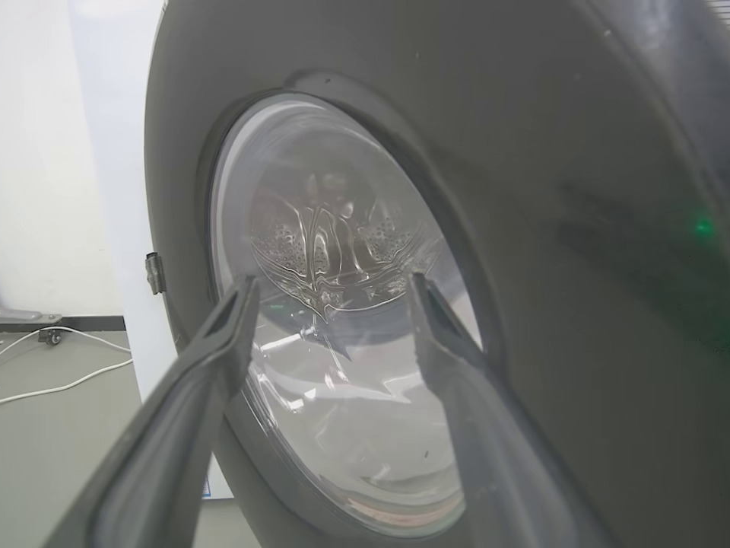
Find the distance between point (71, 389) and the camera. approximately 33.6 in
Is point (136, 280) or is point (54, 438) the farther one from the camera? point (54, 438)
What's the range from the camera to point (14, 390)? approximately 32.7 in
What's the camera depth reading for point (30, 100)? approximately 31.5 in
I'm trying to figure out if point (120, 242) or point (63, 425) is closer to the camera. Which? point (120, 242)
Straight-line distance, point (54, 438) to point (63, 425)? approximately 1.3 in
